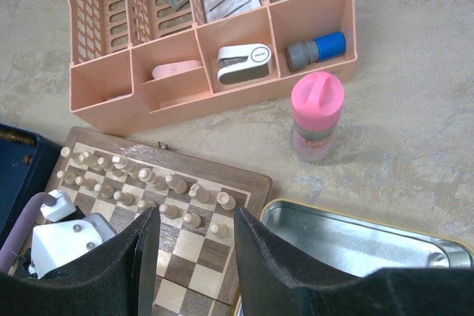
find the forward offset of the board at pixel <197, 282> from the fingertips along the gripper's axis
No need to be exact. -> 48 mm.
How far is it, along the gripper's heading, from the fingertips to the pink-capped bottle? No need to be exact. -> 125 mm.
The pink-capped bottle right of the gripper? -> Yes.
For alignment with the organizer at pixel <132, 36>, what lateral step should the arm take? No need to be exact. -> 79 mm left.
